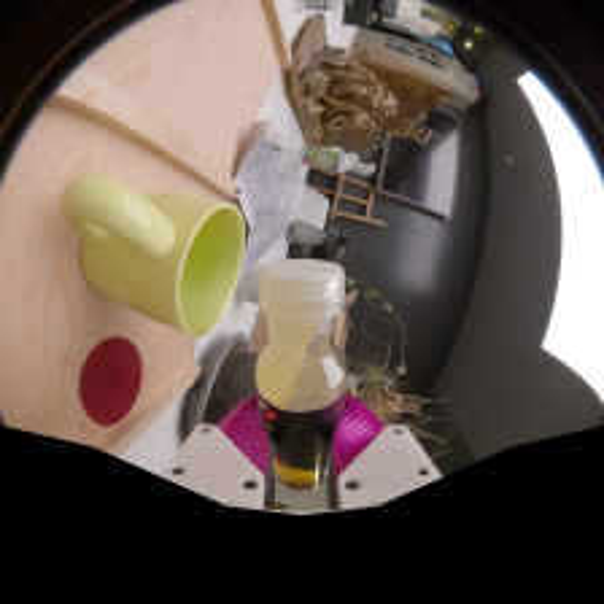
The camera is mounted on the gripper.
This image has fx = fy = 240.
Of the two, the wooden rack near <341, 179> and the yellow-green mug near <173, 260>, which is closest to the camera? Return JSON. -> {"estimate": "yellow-green mug"}
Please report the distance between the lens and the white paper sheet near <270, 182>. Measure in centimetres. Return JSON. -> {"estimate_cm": 44.1}
